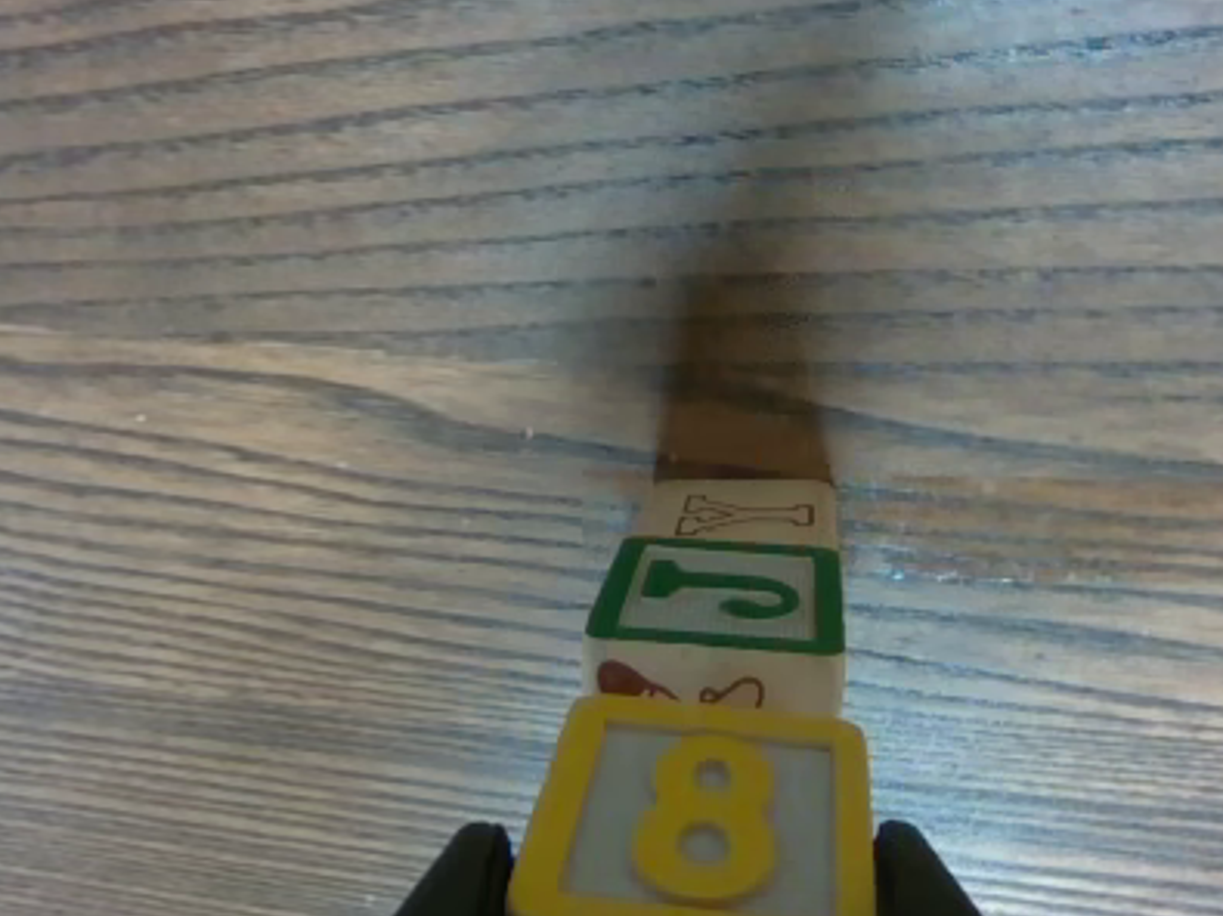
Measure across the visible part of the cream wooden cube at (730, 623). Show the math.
Real size ≈ 3.0 cm
Endpoints: (594, 613), (841, 632)
Size in pixels = √((841 − 594)² + (632 − 613)²) = 248 px
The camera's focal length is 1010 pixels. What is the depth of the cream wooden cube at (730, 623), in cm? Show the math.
Depth = focal length × real size ÷ size in pixels = 1010 × 3.0 ÷ 248 = 12.2 cm
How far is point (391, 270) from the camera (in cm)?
16.1
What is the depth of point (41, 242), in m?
0.17
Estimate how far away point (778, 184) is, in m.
0.15
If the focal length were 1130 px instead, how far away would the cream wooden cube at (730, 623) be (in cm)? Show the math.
Depth = focal length × real size ÷ size in pixels = 1130 × 3.0 ÷ 248 = 13.7 cm
